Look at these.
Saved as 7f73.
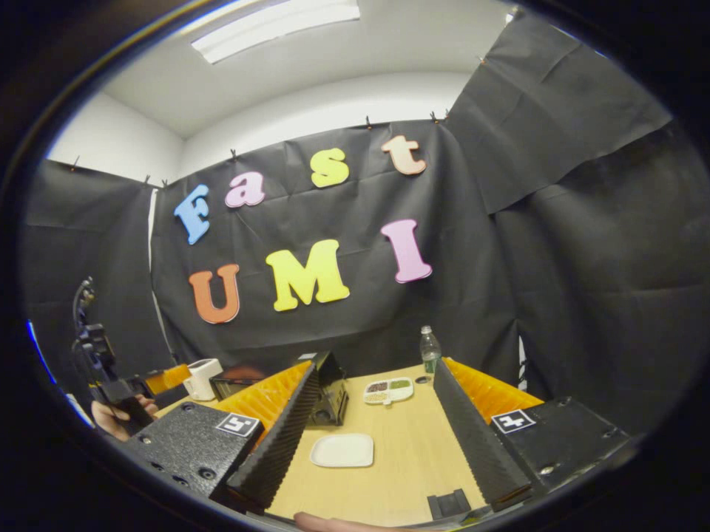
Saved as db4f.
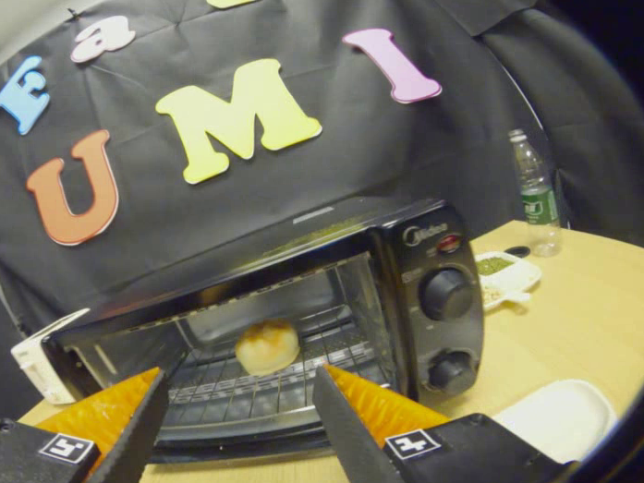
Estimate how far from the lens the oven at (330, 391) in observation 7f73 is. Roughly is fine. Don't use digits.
Five hundred twenty-four millimetres

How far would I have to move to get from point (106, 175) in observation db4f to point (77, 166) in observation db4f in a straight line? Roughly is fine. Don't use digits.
One hundred eleven millimetres

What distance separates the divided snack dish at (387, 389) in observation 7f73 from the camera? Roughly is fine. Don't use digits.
Six hundred fifty-four millimetres

